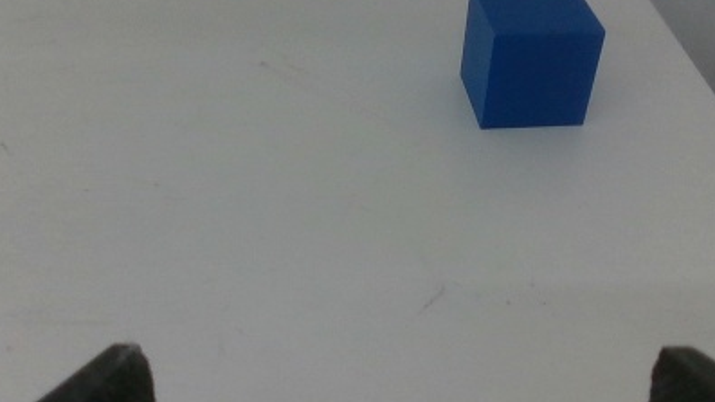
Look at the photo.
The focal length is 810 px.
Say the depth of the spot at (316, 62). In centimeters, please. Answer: 43.2cm.
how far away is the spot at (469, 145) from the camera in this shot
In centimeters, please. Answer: 37.7cm.
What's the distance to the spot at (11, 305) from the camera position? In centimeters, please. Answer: 29.3cm.
